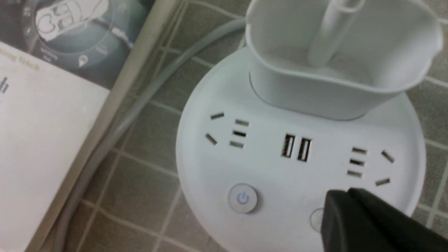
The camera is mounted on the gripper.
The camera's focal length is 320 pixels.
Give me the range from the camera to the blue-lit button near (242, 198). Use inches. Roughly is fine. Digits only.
7

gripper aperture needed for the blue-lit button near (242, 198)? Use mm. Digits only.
16

